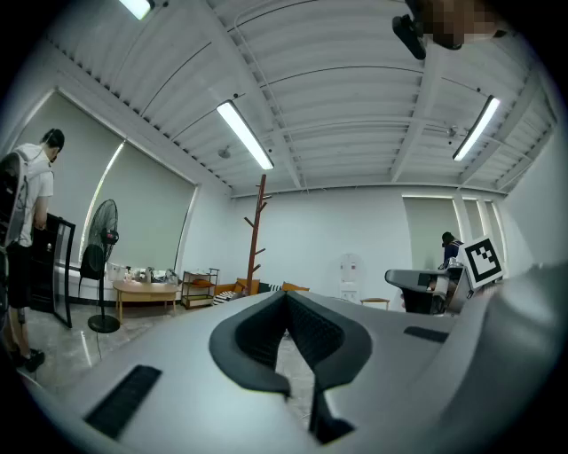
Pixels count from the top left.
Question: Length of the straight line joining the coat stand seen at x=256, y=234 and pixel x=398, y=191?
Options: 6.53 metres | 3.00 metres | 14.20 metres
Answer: 3.00 metres

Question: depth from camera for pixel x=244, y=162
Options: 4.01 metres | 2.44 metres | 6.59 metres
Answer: 2.44 metres

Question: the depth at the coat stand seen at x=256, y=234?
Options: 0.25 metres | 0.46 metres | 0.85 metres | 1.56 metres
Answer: 0.85 metres

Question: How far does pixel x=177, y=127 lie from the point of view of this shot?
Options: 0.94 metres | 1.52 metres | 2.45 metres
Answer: 1.52 metres

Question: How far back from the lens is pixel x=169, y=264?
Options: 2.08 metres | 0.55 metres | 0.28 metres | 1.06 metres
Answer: 2.08 metres

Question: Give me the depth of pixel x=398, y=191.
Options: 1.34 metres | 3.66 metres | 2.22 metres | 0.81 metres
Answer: 2.22 metres

